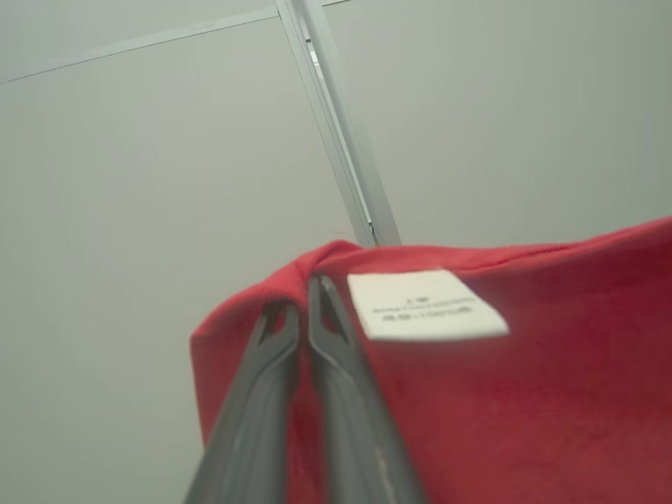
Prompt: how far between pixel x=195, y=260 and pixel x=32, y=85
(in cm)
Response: about 34.7 cm

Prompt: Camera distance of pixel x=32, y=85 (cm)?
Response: about 50.4 cm

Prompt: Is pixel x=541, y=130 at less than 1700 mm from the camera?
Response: yep

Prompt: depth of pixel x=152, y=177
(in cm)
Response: about 53.8 cm

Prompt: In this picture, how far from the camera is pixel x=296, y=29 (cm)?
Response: about 58.8 cm

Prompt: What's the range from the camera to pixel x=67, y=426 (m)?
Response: about 0.505 m

